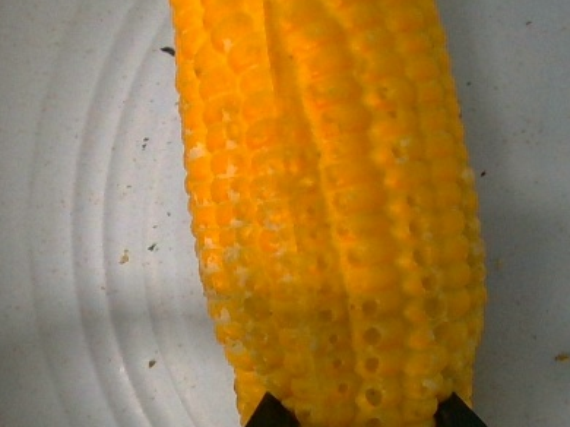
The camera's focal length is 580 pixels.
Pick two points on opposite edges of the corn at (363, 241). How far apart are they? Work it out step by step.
Physical span ≈ 4.3 cm
Opposite edges: (200, 264), (478, 226)
Apparent span = √((478 − 200)² + (264 − 226)²) = 281 px
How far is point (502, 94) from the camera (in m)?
0.114
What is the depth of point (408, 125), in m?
0.080
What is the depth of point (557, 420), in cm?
12.2
